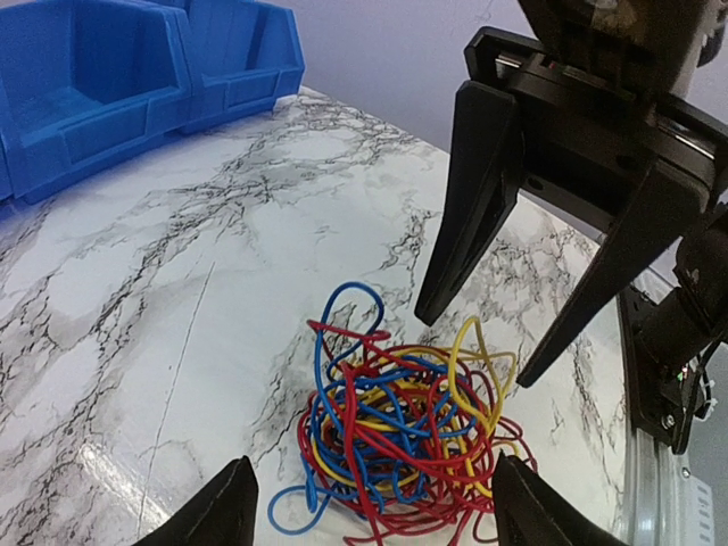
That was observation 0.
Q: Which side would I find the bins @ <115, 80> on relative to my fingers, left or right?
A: left
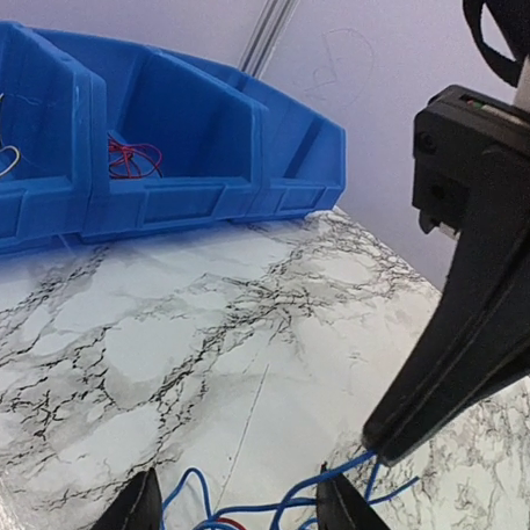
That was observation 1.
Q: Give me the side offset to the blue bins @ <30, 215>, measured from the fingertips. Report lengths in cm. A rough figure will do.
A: 11 to the left
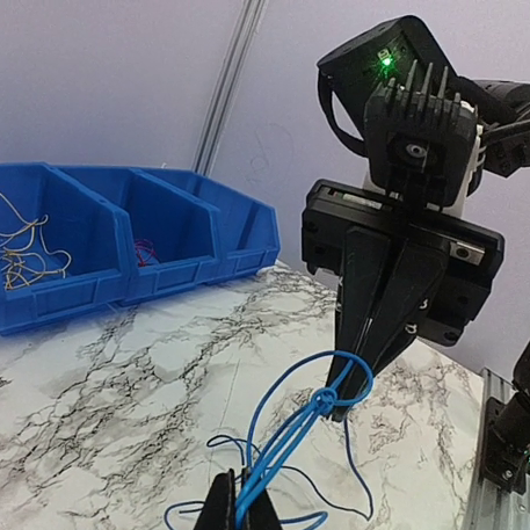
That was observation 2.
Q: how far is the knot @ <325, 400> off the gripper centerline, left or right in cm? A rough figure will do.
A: 3 to the right
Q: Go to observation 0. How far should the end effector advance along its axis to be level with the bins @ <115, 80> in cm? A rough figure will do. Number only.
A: 26
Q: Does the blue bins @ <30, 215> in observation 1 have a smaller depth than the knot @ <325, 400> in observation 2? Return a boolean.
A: false
